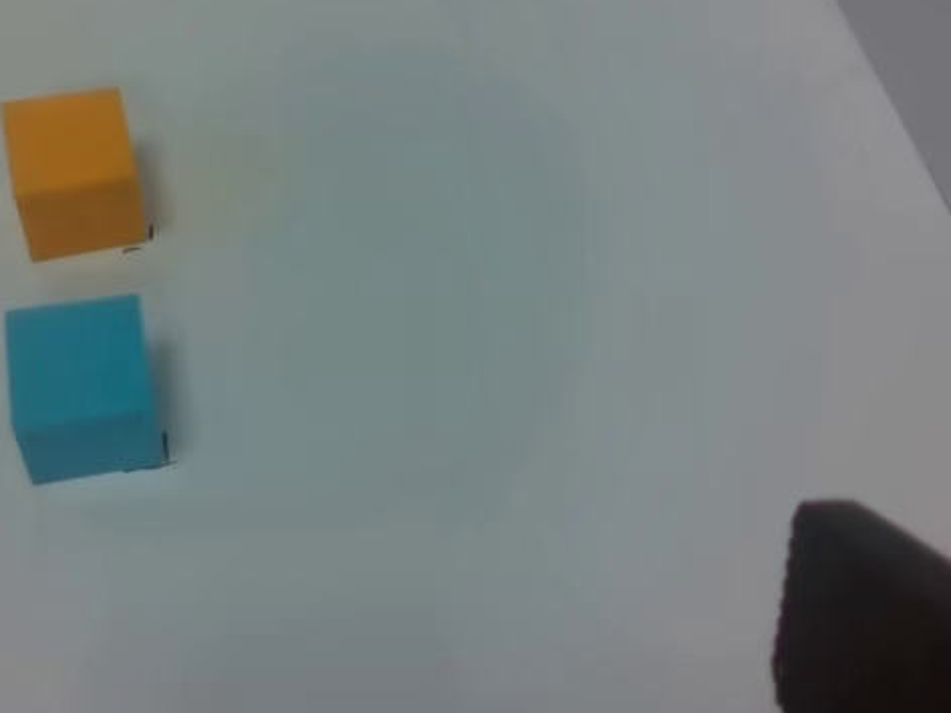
### In an image editor, if I drag the orange block at (73, 170) horizontally until it overlaps the gripper, which direction, right or left, do I drag?
right

### Where, left or right, would the orange block at (73, 170) be in a left-right mirrored copy of the picture?
right

### If the image gets a direction arrow showing which way the gripper must move to reach the blue block at (81, 387), does it point right or left?
left

